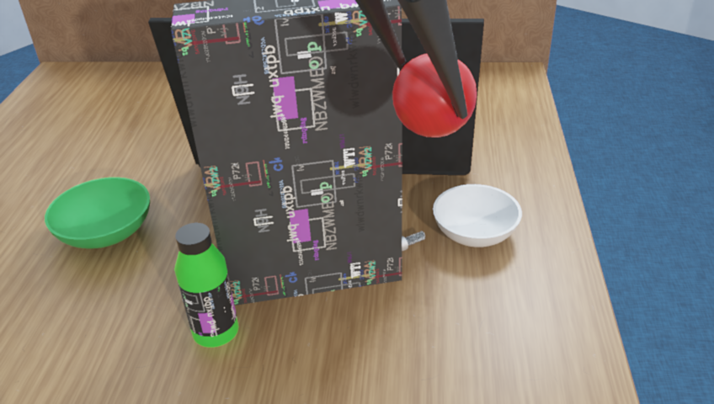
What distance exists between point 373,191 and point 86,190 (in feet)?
1.28

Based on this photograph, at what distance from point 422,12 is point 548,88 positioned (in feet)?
2.44

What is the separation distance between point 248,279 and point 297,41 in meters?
0.26

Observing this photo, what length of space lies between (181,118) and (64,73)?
43.0 centimetres

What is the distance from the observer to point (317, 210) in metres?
0.66

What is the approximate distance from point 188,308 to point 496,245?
341mm

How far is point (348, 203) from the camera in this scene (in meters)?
0.66

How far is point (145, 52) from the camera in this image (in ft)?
3.90

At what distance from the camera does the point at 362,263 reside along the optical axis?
711 mm

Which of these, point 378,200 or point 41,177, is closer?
point 378,200

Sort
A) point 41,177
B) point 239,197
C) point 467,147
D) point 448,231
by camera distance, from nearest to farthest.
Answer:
1. point 239,197
2. point 448,231
3. point 467,147
4. point 41,177

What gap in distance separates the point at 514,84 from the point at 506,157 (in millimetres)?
206

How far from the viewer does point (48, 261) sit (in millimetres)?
784

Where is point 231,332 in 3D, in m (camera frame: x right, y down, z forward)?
(-0.122, 0.127, 0.676)

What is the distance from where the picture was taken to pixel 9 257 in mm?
793

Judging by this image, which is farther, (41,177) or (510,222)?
(41,177)

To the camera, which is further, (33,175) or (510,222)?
(33,175)

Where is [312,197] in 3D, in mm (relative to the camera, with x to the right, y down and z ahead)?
(-41, -4, 651)

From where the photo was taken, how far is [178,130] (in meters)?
1.00

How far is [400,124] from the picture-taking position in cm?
62.0

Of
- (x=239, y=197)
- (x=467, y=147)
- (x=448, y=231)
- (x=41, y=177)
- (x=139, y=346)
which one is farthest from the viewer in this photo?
(x=41, y=177)

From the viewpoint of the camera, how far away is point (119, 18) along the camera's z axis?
115.6cm

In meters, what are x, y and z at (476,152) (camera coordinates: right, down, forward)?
(0.160, -0.066, 0.925)
